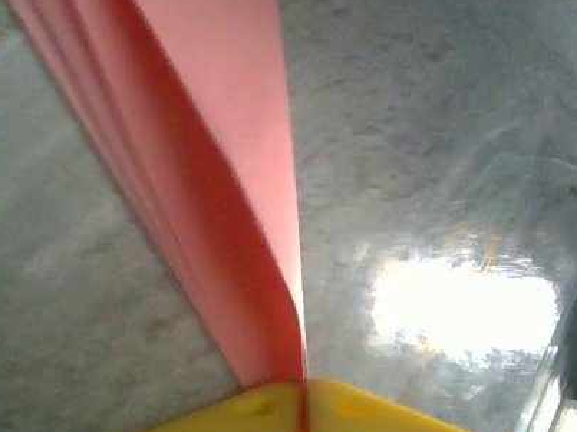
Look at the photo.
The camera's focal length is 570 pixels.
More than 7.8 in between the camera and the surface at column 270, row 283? No.
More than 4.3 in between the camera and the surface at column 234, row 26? No.
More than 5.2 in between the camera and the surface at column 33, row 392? No.
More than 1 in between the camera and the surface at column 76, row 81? Yes.
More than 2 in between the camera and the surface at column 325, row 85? Yes.
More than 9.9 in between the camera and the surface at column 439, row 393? No.
